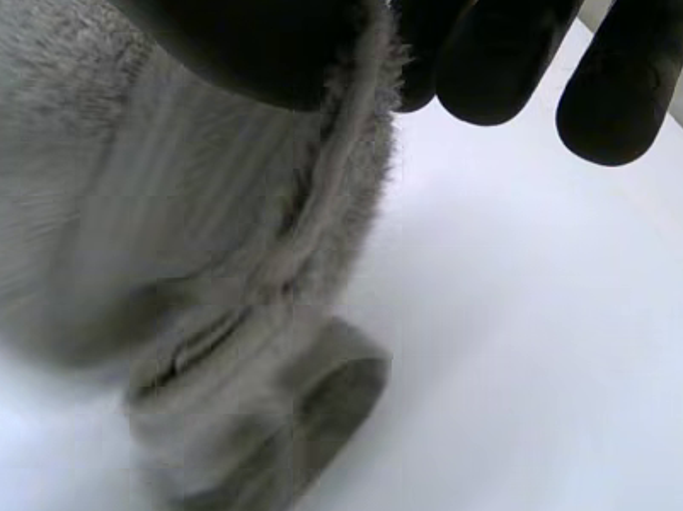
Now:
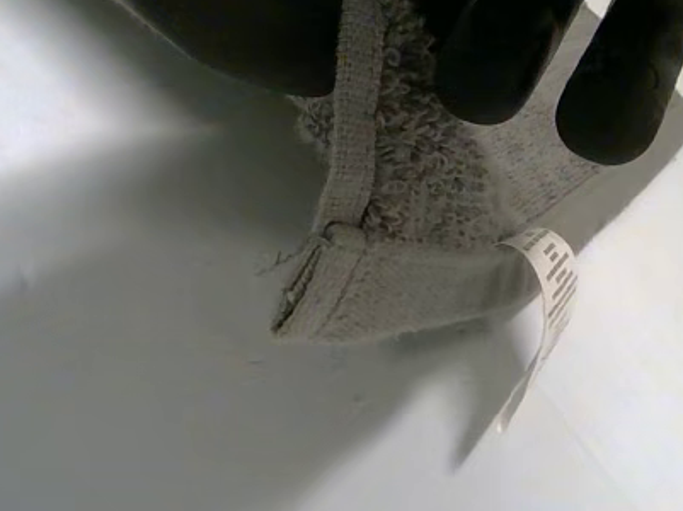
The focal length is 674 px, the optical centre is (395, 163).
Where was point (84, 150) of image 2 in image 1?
out of view
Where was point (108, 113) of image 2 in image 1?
[8, 390]
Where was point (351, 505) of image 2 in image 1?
out of view
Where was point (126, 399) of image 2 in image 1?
out of view
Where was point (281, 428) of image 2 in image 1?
out of view
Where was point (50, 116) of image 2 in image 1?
out of view
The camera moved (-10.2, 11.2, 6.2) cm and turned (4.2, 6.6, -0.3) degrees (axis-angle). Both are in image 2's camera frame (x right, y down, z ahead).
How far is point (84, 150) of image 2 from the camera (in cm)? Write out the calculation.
Same point in image 1: out of view, so can't triangulate
Estimated depth ≈ 14.9 cm
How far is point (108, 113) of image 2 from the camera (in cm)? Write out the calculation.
Same point in image 1: (8, 390)
Lens distortion: small
With the camera's turn undone = (8, 390) rotated by (-4.2, -6.6, 0.3) degrees = (-118, 465)
Disparity in y = 465 - 113 = 352 px
Pixels from centre = 465 - 163 = 302 px
Depth = (focal length · move down - pixels from centre · move ahead) / disparity = (674 · 11.2 - 302 · 6.2) / 352 = (7548.8 - 1872.4) / 352 = 5676.4 / 352 = 16.1 cm
